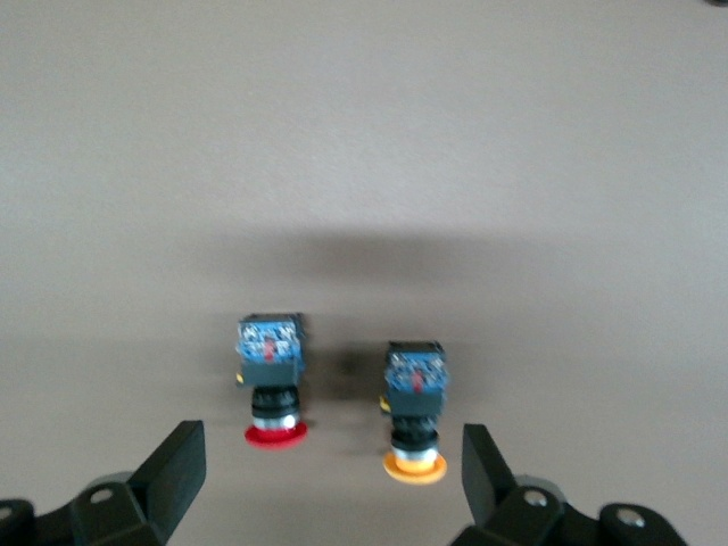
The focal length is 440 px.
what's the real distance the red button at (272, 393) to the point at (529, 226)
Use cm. 18.6 cm
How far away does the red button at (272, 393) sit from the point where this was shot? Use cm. 26.2 cm
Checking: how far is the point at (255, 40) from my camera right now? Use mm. 256 mm
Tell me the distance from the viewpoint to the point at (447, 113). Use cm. 26.1 cm
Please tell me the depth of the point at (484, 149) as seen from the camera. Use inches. 10.4 in
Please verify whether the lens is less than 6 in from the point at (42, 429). nope
